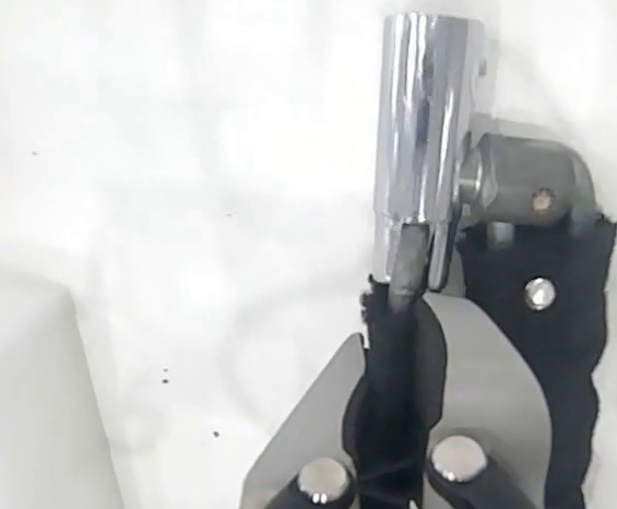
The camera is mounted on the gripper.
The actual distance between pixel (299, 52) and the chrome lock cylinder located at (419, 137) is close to 3.6 cm.
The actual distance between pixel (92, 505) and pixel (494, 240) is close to 17.7 cm.
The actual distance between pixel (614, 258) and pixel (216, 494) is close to 15.9 cm.
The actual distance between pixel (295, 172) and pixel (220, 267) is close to 3.5 cm.
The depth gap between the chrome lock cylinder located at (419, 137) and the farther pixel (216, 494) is 9.7 cm.
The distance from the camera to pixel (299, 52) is 11.6 cm.
